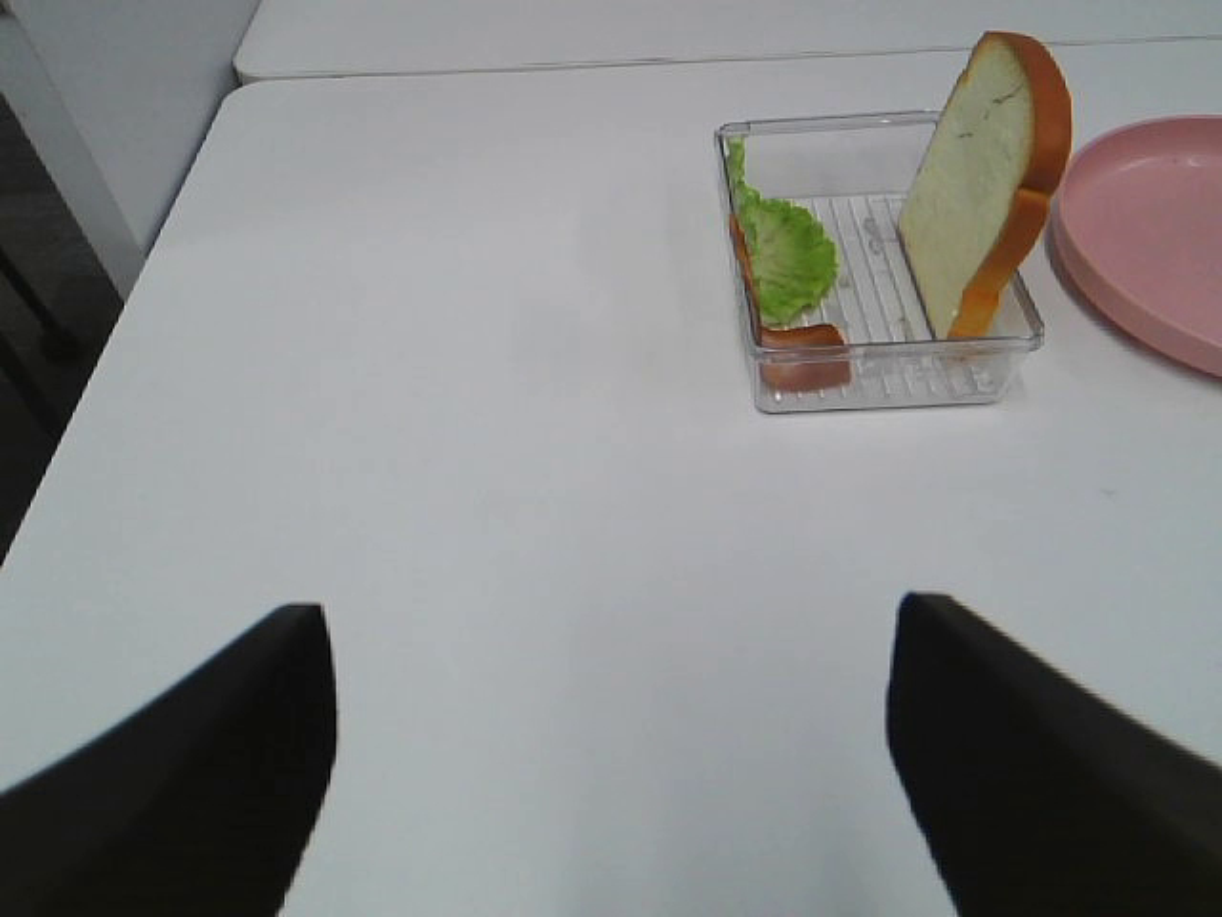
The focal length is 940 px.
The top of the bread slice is 14 centimeters above the table.
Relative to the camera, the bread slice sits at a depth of 45 centimeters.
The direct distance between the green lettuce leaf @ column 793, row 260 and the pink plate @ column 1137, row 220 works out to 20 centimeters.
